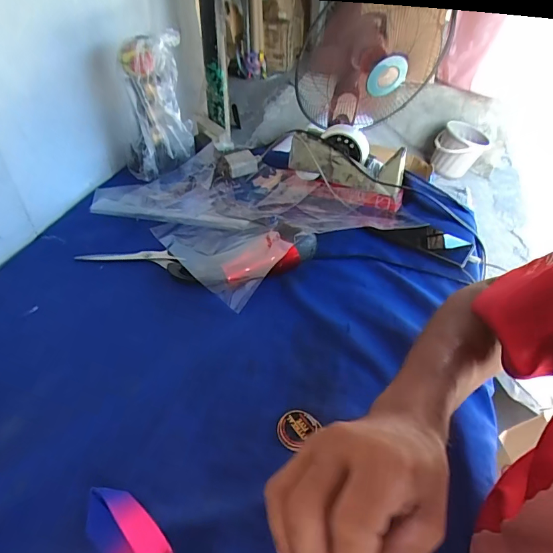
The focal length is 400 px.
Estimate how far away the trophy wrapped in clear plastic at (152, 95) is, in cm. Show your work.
Edge pixels: (141, 34), (157, 177)
Real size ≈ 26.1 cm
Size in the image = √((157 − 141)² + (177 − 34)²) = 144 px
Depth = focal length × real size ÷ size in the image = 400 × 26.1 ÷ 144 = 72.5 cm
